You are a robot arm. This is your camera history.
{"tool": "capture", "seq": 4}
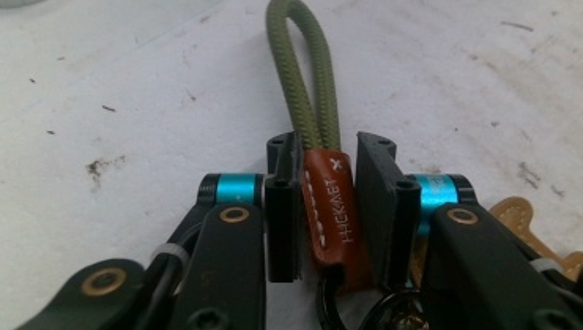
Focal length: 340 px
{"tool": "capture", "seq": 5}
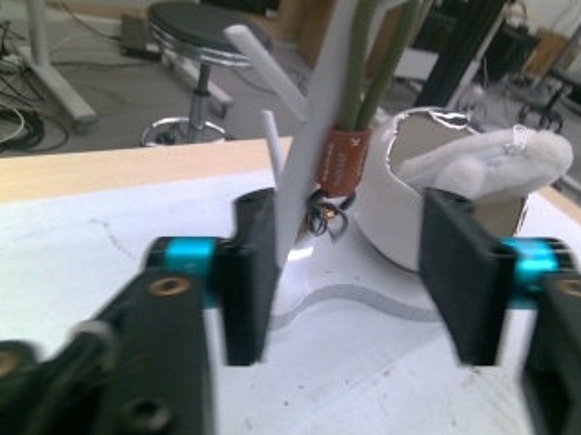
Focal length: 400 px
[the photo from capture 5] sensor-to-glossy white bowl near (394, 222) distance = 26.5cm.
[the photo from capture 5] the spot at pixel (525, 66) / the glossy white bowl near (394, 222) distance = 404.6cm.
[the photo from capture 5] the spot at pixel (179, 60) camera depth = 186.4cm.
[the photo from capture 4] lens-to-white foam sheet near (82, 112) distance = 12.7cm.
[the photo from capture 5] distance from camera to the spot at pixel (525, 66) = 345.4cm.
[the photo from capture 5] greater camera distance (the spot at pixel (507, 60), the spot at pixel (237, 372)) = The spot at pixel (507, 60).
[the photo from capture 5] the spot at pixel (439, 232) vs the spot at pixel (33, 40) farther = The spot at pixel (33, 40).
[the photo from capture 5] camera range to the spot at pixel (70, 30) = 189.5cm.
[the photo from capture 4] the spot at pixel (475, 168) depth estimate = 11.5cm.
